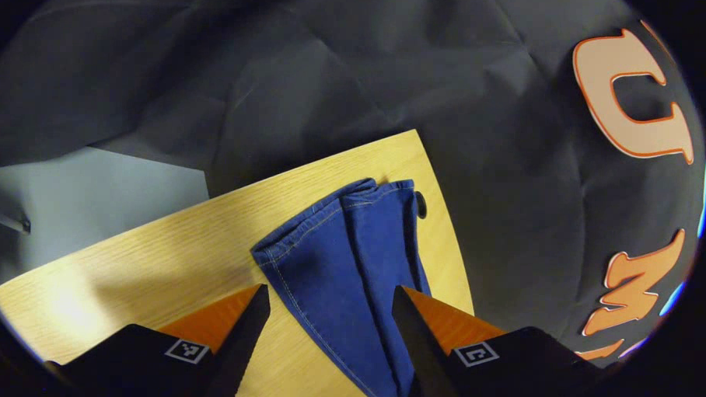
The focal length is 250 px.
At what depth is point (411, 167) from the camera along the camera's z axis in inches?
19.01

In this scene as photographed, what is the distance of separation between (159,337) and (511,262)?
69.5 cm

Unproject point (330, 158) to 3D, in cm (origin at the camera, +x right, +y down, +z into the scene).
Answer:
(-2.5, -5.1, 27.3)

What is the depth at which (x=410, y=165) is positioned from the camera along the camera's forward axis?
48.5 centimetres

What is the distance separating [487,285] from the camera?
607mm

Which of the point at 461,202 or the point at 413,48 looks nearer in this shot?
the point at 413,48

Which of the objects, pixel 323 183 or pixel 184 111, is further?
pixel 184 111

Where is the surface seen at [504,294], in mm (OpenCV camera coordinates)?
(444, 320, 577)

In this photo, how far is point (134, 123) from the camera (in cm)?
49.1

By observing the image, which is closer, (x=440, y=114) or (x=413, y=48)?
(x=413, y=48)

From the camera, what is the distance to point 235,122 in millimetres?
575

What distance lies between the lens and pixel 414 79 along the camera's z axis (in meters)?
0.473

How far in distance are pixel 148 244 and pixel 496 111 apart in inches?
23.23

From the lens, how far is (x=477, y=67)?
39.8 centimetres

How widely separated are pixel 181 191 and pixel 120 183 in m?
0.270

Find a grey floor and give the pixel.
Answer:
(85, 190)

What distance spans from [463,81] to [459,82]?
1.1 centimetres

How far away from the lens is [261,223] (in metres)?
0.188

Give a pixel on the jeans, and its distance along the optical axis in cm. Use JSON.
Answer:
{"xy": [344, 253], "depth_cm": 25.1}
